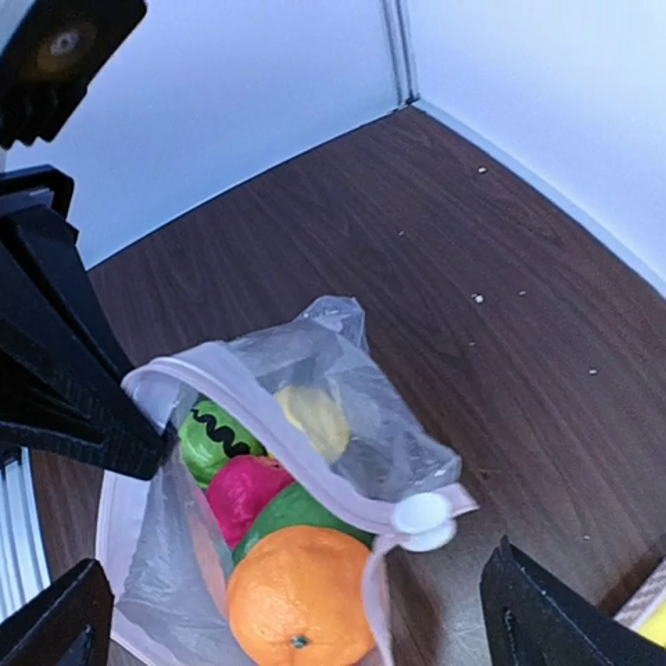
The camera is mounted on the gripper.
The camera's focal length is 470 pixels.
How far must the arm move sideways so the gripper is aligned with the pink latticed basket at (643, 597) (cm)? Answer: right 25 centimetres
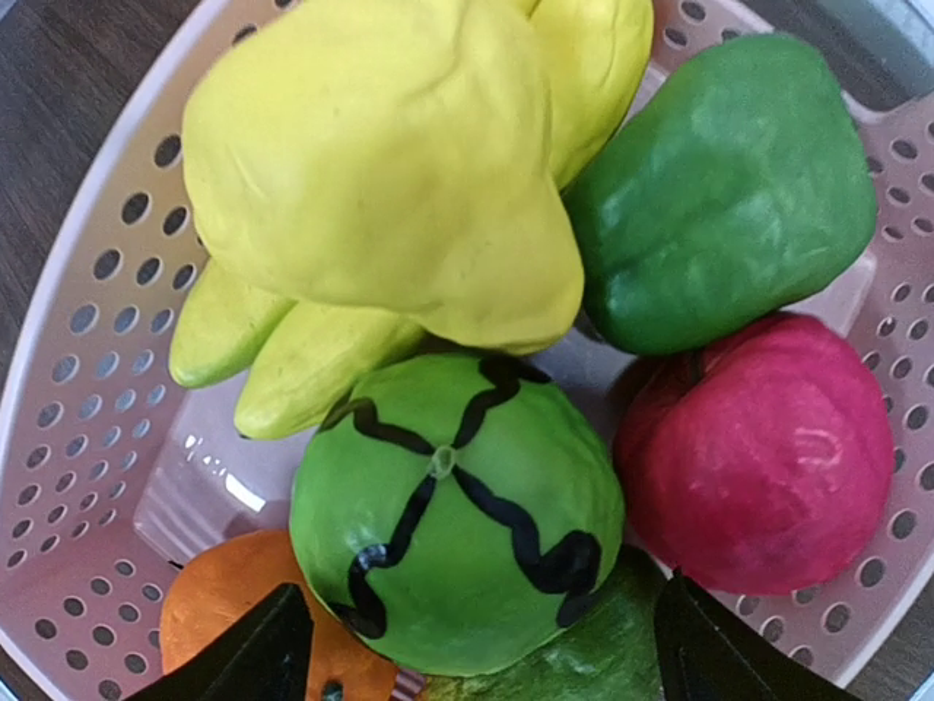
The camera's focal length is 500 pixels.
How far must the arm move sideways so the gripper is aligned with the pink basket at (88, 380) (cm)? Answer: left 11 centimetres
